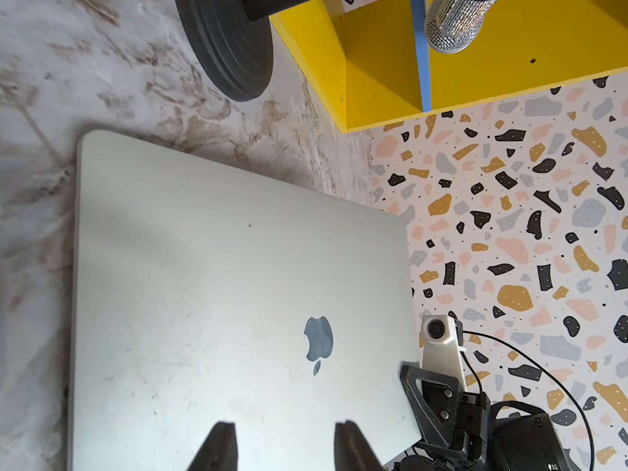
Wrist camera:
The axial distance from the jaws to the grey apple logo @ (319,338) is 12.7 centimeters.
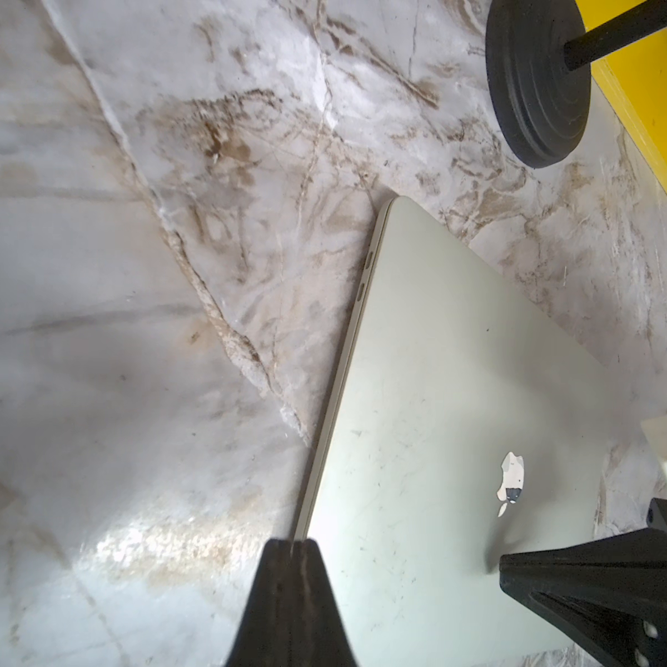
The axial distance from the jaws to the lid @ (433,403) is 10.0 centimeters.
